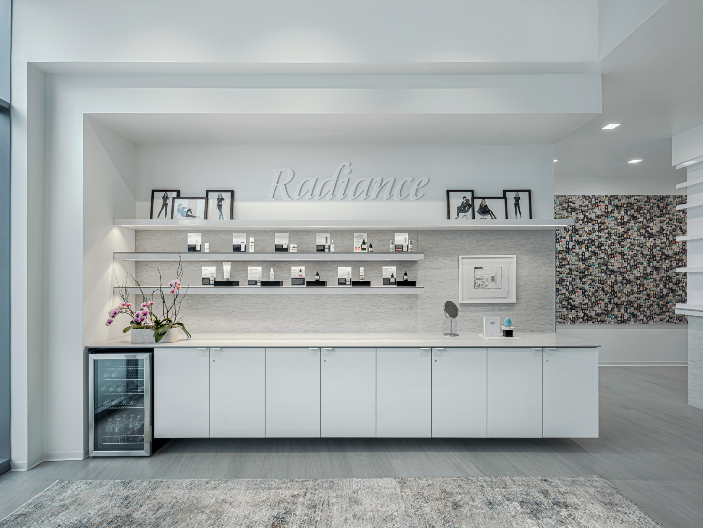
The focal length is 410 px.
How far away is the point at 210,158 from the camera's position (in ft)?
13.8

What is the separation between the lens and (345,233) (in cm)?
418

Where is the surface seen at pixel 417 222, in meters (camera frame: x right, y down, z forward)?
(0.62, -0.39, 3.81)

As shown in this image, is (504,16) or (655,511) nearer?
(655,511)

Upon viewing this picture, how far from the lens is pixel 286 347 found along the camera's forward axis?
3.49 m

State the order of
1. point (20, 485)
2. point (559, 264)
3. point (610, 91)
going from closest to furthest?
point (20, 485) → point (610, 91) → point (559, 264)

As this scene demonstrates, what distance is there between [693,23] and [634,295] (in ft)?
16.3

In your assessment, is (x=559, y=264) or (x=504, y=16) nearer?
(x=504, y=16)

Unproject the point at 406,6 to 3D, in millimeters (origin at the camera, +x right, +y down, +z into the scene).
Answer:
(429, -1999, 3165)

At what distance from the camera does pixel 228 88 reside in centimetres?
339

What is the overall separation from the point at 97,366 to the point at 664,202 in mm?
8023

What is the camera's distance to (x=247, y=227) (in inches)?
153

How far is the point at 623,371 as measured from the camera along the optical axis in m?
6.06

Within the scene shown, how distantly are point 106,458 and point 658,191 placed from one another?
8.17 meters

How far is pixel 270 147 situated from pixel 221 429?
8.78 feet

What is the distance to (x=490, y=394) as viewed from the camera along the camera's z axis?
11.2ft

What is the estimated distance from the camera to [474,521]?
244cm

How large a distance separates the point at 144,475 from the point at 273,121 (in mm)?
2955

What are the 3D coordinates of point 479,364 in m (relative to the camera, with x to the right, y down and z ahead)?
(1.09, 0.86, 3.44)

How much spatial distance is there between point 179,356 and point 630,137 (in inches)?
212

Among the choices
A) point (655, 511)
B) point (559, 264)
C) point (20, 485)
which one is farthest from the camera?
point (559, 264)

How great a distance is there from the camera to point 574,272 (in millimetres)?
6463
